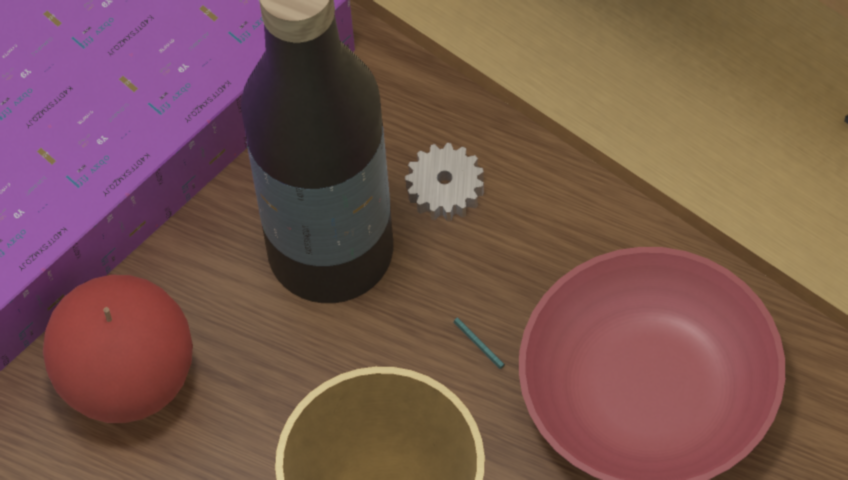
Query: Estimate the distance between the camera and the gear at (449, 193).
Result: 1.38 m.
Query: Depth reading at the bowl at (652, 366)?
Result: 1.34 m.
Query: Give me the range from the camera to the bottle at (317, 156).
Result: 1.24 m.
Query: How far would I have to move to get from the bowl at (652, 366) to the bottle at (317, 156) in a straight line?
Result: 0.20 m.
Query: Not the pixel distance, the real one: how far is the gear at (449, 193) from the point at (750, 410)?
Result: 0.18 m.
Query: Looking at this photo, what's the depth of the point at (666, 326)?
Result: 1.35 m.
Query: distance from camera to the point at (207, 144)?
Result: 1.36 m.
